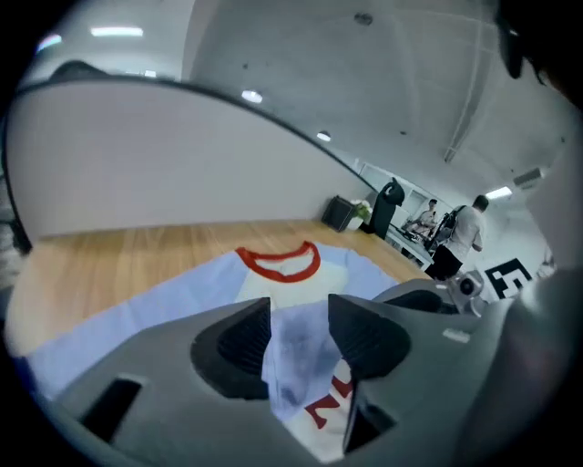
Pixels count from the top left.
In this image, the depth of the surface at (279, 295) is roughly 7.2 inches.
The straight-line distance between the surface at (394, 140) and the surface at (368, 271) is 229.7 inches.
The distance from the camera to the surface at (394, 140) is 147.7 inches.
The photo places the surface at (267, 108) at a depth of 176.3 inches.
